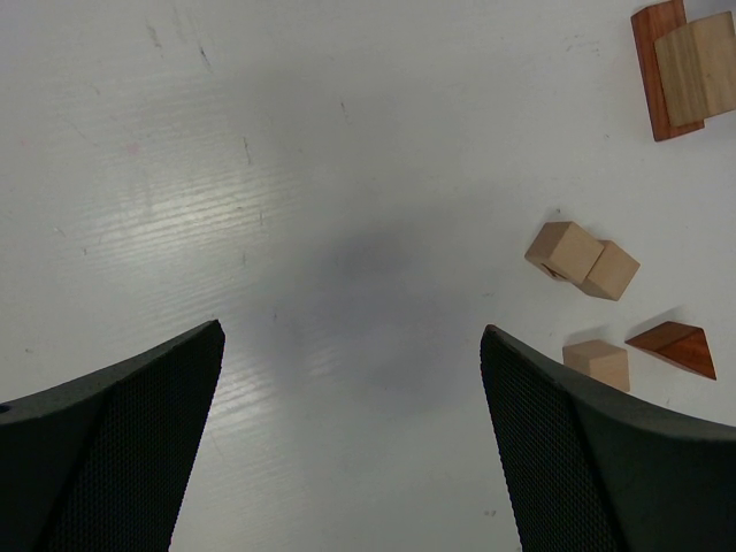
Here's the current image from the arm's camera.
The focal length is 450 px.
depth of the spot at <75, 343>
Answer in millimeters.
260
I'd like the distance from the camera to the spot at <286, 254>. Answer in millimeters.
279
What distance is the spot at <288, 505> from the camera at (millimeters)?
295
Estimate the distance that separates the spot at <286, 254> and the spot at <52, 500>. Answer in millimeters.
215
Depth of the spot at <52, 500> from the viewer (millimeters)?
70
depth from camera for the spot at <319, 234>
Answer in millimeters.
282
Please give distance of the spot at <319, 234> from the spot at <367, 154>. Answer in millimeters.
59
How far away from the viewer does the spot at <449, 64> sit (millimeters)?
289
